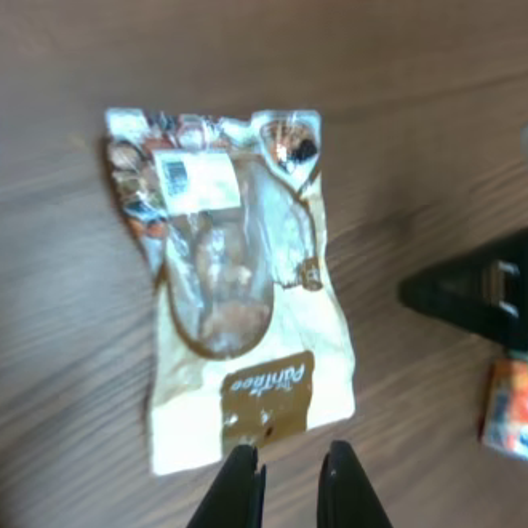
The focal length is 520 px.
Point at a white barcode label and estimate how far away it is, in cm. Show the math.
Location: (194, 173)
Edges: (161, 184), (234, 174)
Size in the image = sqrt((234 - 161)^2 + (184 - 174)^2) = 74 px
Physical size: about 4.8 cm
Depth = focal length * physical size / size in the image = 520 * 4.8 / 74 = 33.7 cm
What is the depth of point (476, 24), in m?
0.484
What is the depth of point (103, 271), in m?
0.321
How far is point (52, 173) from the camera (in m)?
0.313
